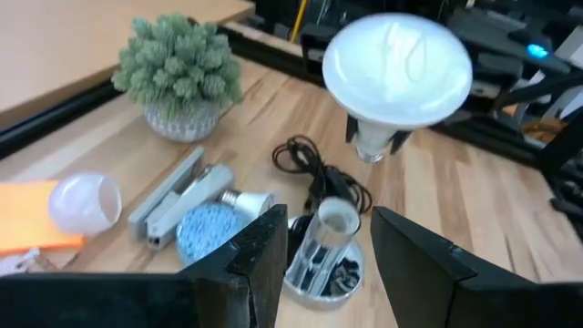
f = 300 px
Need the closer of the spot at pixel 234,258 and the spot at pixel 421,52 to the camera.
the spot at pixel 234,258
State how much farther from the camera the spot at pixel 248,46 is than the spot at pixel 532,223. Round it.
around 18cm
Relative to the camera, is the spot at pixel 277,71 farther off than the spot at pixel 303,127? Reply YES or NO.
YES
